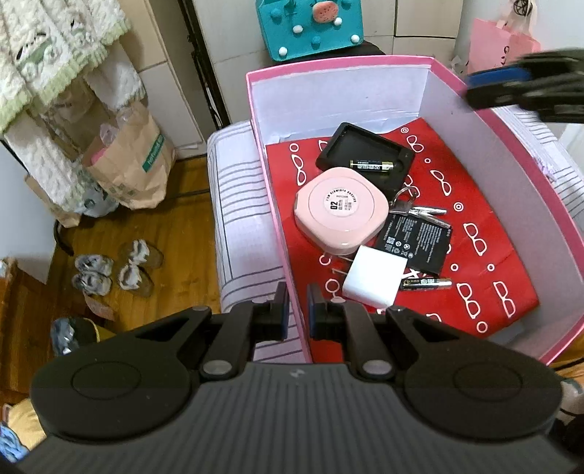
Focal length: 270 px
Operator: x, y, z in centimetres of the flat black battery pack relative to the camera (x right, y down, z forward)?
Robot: 10.4, 1.6, 21.6
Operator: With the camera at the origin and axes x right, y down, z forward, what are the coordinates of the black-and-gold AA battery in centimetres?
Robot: 7.5, -5.7, 25.3
